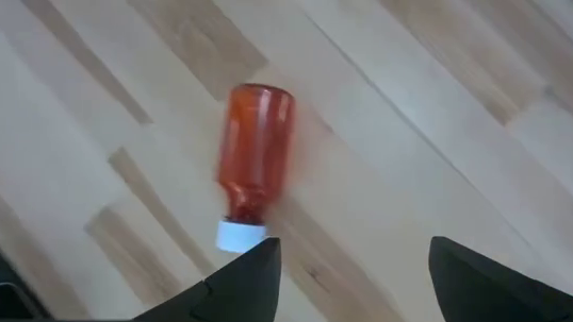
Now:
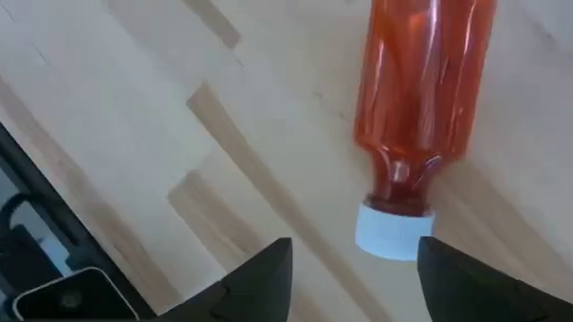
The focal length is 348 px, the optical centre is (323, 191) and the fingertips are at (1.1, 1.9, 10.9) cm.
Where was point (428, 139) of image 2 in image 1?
[259, 178]
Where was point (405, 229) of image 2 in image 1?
[247, 232]
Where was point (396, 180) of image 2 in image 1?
[239, 204]
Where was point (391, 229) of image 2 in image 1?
[238, 233]
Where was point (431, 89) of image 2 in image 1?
[261, 149]
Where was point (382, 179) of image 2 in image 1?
[232, 205]
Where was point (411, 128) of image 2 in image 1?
[249, 171]
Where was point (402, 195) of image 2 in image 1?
[243, 213]
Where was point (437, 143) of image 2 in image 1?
[264, 181]
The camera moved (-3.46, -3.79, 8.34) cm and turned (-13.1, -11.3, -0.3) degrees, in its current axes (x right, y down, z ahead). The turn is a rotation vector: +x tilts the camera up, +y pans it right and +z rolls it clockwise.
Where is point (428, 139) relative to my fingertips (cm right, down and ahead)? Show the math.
Same point in image 1: (259, 178)
Lens distortion: small
With the camera's turn undone = (259, 178) rotated by (13.1, 11.3, 0.3) degrees = (328, 97)
Shift in x = 328 - 428 = -100 px
Pixels from centre = 328 - 323 = 5 px
Depth = (focal length * move right - pixels from centre * move ahead) / shift = (348 * (-3.46) - 5 * 8.34) / (-100) = (-1204.08 - 41.7) / (-100) = -1245.78 / (-100) = 12.5 cm
Right of the camera = (x - centre x) * depth / focal length = (428 - 323) * 12.5 / 348 = 3.8 cm
Down from the camera = (y - centre y) * depth / focal length = (139 - 191) * 12.5 / 348 = -1.9 cm
From the fingertips = (right, down, depth) - fingertips = (3.8, -1.9, 12.5) - (1.1, 1.9, 10.9) = (2.7, -3.8, 1.6) cm
Is that point where the fingertips would close? no
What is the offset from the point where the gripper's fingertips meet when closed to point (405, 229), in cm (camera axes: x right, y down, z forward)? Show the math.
Same point in image 1: (247, 232)
Lens distortion: small
With the camera's turn undone = (247, 232) rotated by (13.1, 11.3, 0.3) degrees = (317, 152)
Shift in x = 317 - 405 = -88 px
Pixels from centre = 317 - 323 = -6 px
Depth = (focal length * move right - pixels from centre * move ahead) / shift = (348 * (-3.46) - (-6) * 8.34) / (-88) = (-1204.08 - (-50.04)) / (-88) = -1154.04 / (-88) = 13.1 cm
Right of the camera = (x - centre x) * depth / focal length = (405 - 323) * 13.1 / 348 = 3.1 cm
Down from the camera = (y - centre y) * depth / focal length = (229 - 191) * 13.1 / 348 = 1.4 cm
From the fingertips = (right, down, depth) - fingertips = (3.1, 1.4, 13.1) - (1.1, 1.9, 10.9) = (2.0, -0.5, 2.2) cm
Is that point where the fingertips would close? no
